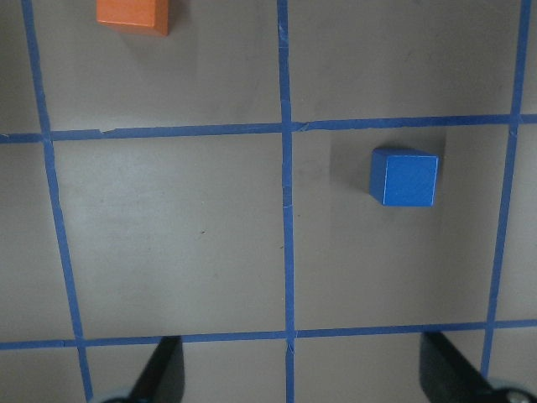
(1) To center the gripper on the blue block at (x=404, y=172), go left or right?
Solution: Should be right.
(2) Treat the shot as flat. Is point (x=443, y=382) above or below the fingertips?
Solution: Point (x=443, y=382) appears below the fingertips in the shot.
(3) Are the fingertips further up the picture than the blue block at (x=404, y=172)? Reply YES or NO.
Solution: NO.
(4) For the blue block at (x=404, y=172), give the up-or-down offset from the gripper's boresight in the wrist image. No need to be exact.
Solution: Just 6 centimeters up.
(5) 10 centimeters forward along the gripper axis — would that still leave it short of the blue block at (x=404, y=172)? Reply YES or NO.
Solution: YES
